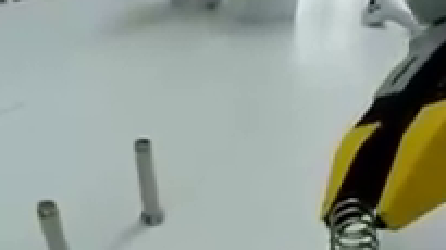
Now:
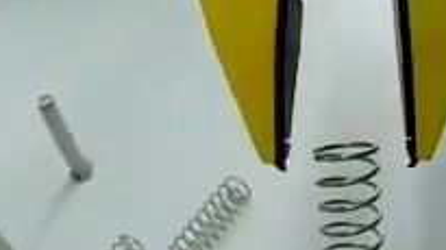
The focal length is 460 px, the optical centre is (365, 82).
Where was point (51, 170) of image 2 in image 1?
[125, 205]
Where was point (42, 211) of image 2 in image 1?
[108, 239]
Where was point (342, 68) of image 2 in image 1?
hidden
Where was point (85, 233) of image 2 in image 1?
out of view
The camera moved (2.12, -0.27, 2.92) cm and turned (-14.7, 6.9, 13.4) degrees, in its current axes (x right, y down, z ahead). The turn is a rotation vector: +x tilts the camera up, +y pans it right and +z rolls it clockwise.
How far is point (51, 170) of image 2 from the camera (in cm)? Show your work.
Same point in image 1: (125, 205)
Lens distortion: too large to triangulate
Depth by eye ~ 25.0 cm
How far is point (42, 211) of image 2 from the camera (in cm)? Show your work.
Same point in image 1: (108, 239)
Lens distortion: too large to triangulate
Depth by eye ~ 22.0 cm
